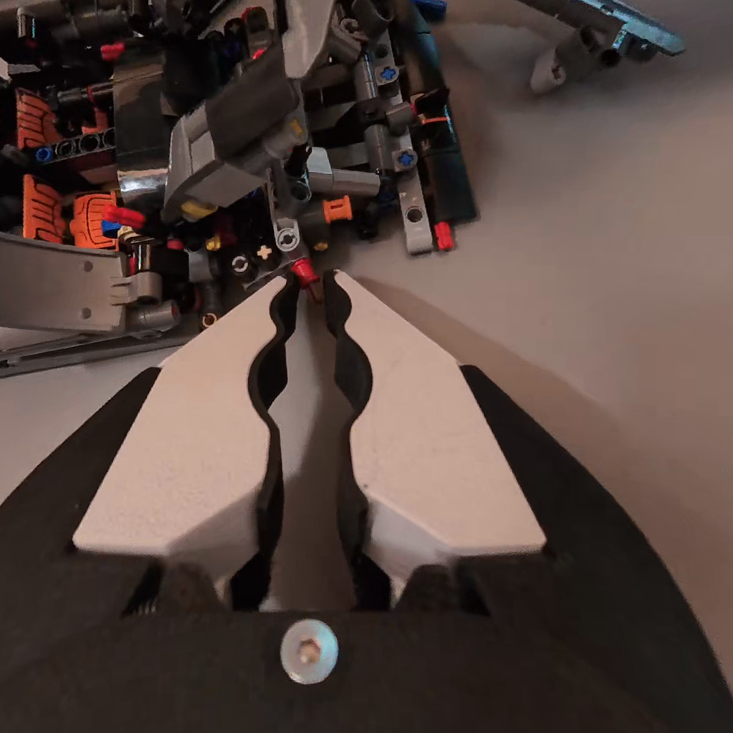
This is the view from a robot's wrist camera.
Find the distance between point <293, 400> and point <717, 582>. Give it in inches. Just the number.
5.1
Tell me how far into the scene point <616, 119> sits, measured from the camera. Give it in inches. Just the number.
6.4
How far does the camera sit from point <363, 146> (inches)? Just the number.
5.9
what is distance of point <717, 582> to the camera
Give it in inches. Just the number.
5.8
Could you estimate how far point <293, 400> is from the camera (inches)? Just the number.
6.2
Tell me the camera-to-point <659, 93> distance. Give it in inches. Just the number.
6.4
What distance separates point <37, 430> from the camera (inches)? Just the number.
6.4
